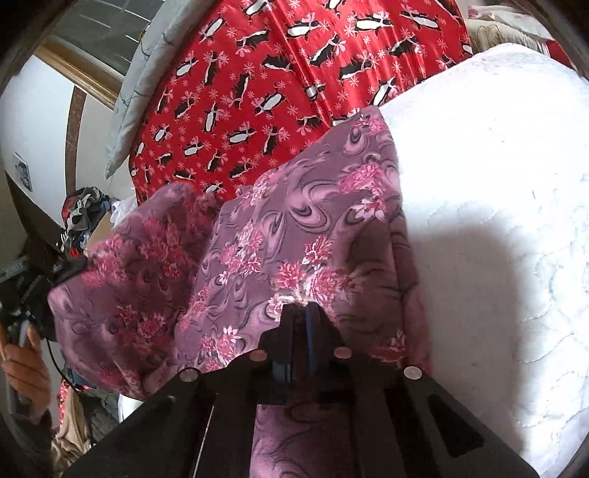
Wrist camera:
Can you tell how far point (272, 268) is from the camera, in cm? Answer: Depth: 14.3cm.
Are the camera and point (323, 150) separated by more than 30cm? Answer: no
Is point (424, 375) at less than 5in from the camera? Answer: yes
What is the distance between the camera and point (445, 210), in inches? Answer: The camera is 3.9in from point (445, 210).
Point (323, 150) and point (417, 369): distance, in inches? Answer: Around 6.4in.
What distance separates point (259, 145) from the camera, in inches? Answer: About 13.9in.
